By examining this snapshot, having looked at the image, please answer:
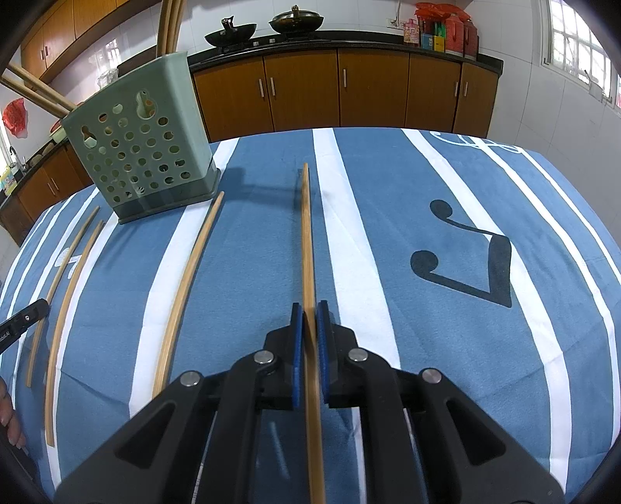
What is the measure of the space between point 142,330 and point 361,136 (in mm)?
313

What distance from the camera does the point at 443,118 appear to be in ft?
3.891

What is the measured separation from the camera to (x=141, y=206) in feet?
0.651

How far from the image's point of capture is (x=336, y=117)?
3.901 ft

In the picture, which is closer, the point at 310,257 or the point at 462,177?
the point at 310,257

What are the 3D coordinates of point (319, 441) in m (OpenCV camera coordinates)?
(0.005, 0.087, 0.085)

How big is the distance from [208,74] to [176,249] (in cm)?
122.9

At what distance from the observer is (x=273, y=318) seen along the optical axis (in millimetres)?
131

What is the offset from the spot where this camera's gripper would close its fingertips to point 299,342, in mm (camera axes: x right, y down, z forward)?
(-5, -1, -38)

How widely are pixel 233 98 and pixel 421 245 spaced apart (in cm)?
128.0

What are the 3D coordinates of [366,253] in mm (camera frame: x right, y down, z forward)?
(38, 0, 156)

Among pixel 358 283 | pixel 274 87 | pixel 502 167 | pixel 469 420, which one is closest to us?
pixel 469 420

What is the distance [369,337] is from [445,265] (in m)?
0.076

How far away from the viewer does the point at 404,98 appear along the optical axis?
1095mm

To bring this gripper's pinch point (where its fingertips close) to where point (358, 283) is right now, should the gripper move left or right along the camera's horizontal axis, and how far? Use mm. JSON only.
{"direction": "right", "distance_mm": 28}

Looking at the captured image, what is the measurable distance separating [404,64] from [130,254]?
1.458 meters

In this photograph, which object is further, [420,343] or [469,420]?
[420,343]

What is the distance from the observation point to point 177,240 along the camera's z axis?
178 mm

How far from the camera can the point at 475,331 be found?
11.2cm

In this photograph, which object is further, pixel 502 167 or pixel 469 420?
pixel 502 167

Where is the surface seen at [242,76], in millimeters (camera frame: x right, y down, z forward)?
(-342, -901, 934)

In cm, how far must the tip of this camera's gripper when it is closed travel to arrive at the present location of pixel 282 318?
1.6

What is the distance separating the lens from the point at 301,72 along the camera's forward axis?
96.5cm

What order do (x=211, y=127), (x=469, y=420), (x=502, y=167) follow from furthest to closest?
1. (x=211, y=127)
2. (x=502, y=167)
3. (x=469, y=420)

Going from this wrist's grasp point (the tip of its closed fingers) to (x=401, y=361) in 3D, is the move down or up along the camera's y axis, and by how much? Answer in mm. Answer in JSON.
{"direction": "down", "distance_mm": 20}

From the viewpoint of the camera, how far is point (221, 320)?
5.16 inches

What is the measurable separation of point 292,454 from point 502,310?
15.1 centimetres
